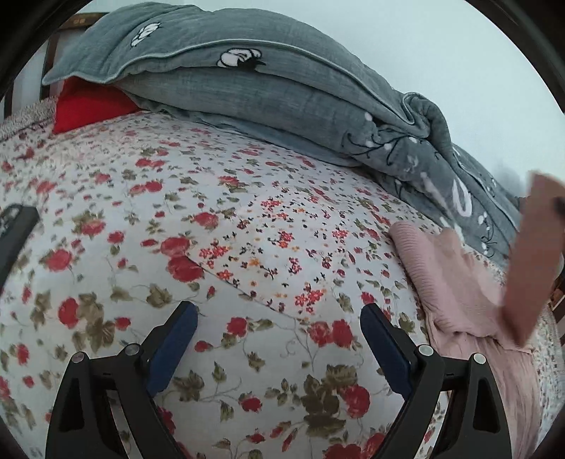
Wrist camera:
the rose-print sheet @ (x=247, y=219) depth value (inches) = 7
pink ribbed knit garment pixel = (x=459, y=282)
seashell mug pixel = Not in frame.
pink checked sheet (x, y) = Not in frame.
